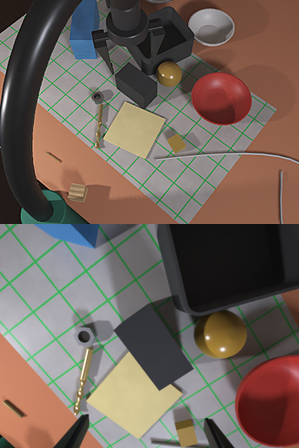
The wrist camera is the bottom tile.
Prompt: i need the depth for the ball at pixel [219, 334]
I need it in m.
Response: The depth is 0.189 m.

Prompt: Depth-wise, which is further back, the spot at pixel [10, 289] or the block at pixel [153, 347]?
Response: The spot at pixel [10, 289] is the more distant one.

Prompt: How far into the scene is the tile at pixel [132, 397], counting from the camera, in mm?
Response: I'd say 263 mm.

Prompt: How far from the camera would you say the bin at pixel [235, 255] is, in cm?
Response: It's roughly 22.6 cm from the lens.

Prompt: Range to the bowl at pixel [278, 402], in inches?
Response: Looks like 10.6 in.

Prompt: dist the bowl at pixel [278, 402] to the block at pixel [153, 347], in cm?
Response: My estimate is 22.9 cm.

